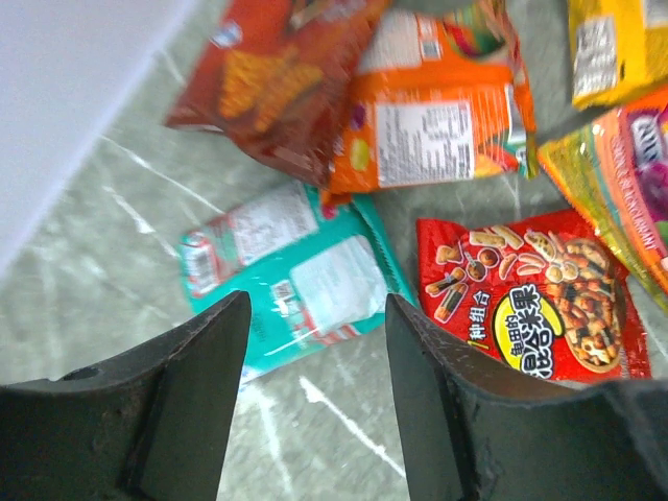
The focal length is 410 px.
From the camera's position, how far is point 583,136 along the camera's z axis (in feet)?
0.81

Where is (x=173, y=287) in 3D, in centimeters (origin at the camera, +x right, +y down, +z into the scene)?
(-12.9, 2.8, 33.0)

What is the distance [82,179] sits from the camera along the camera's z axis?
1.190 feet

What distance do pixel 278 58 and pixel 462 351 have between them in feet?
0.85

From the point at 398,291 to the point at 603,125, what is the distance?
159mm

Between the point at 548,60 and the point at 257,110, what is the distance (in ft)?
0.66

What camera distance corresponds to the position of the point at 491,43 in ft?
0.85

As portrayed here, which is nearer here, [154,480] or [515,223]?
[154,480]

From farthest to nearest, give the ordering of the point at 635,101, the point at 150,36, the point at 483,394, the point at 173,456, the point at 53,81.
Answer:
the point at 150,36 > the point at 53,81 > the point at 635,101 > the point at 173,456 > the point at 483,394

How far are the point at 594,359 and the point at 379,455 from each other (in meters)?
0.15

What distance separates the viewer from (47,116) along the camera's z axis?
32.7 cm

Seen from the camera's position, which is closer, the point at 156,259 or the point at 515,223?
the point at 515,223

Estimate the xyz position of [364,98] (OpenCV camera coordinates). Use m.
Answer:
(0.020, -0.095, 0.251)

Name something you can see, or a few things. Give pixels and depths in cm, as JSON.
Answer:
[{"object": "small orange packet", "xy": [433, 116], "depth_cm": 25.4}, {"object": "teal packet", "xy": [293, 271], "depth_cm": 27.3}, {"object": "red nut-mix packet", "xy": [527, 303], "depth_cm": 22.4}]

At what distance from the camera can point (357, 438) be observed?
0.28 metres

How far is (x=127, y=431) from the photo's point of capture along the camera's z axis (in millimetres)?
65

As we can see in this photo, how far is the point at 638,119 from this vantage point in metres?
0.24

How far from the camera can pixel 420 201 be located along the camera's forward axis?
287mm
